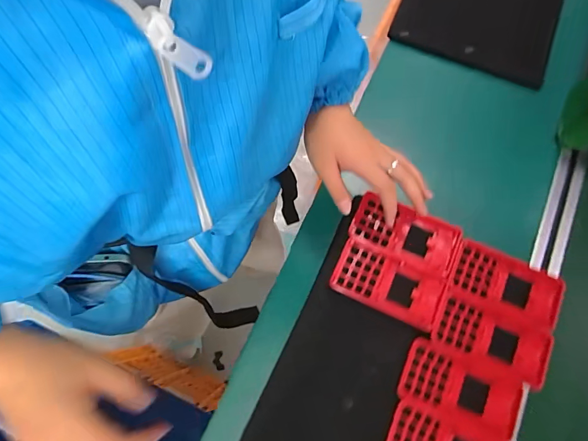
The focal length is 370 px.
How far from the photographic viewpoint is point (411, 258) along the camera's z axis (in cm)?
41.6

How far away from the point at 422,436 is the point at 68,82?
415mm

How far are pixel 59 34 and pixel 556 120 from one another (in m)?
0.620

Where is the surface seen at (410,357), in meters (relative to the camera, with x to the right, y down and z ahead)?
(0.127, 0.148, 0.386)

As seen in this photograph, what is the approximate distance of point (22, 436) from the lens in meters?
0.289

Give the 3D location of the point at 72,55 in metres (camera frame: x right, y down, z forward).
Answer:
(-0.076, -0.057, 0.132)

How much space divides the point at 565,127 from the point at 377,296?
37.9 cm

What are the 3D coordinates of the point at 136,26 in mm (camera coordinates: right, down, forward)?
(-54, -67, 130)

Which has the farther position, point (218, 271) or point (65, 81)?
point (218, 271)

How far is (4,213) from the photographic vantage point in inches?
6.48

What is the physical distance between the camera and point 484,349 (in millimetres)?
392

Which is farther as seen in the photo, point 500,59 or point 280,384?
point 500,59

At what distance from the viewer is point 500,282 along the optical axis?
40.4 centimetres

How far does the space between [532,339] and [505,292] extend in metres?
0.055

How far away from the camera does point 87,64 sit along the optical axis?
0.445 feet

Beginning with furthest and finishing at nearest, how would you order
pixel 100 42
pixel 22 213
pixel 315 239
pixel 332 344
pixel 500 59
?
pixel 500 59, pixel 315 239, pixel 332 344, pixel 22 213, pixel 100 42

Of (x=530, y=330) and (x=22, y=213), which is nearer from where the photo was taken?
(x=22, y=213)

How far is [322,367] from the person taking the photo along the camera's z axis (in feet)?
1.371

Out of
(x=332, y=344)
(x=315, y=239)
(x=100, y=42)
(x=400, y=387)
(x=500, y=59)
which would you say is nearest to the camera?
(x=100, y=42)

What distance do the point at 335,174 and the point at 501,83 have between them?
468 mm

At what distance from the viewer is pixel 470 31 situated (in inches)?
23.62

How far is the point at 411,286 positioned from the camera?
41.2 cm

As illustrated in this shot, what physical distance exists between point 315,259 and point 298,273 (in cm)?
2.8
